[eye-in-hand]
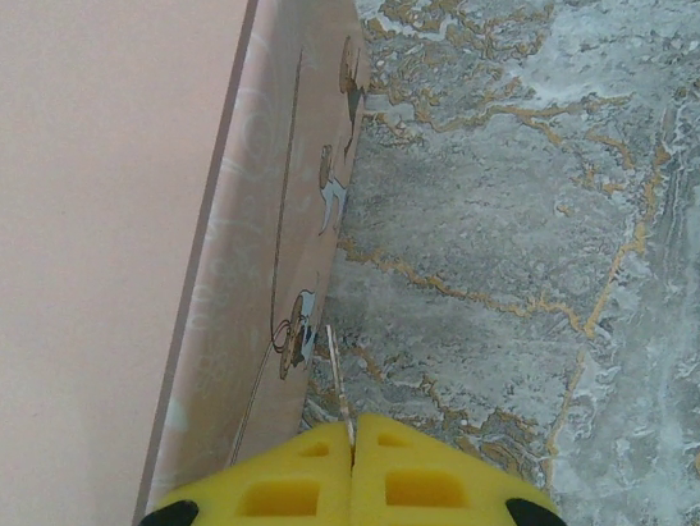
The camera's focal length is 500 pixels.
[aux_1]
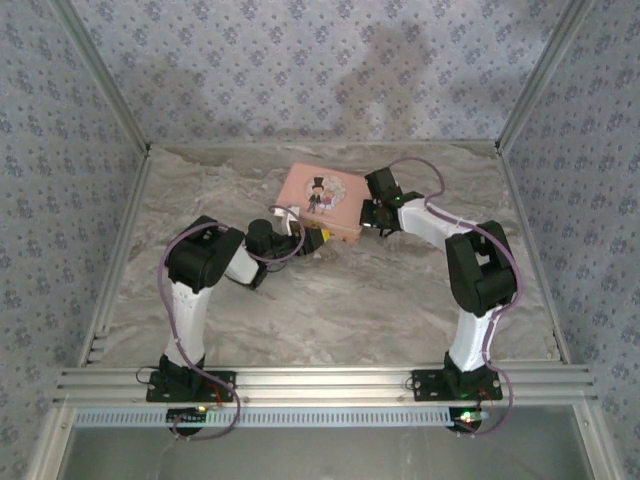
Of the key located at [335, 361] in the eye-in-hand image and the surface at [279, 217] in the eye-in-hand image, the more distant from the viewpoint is the key located at [335, 361] in the eye-in-hand image.
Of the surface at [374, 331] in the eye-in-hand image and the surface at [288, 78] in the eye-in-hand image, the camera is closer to the surface at [288, 78] in the eye-in-hand image.
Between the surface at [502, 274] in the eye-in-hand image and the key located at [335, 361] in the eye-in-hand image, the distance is 5 cm.
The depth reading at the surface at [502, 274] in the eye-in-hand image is 14 cm.
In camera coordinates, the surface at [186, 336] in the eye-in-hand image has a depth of 7 cm.
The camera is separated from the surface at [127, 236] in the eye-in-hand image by 7 cm.
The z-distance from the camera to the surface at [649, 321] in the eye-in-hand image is 14 cm.
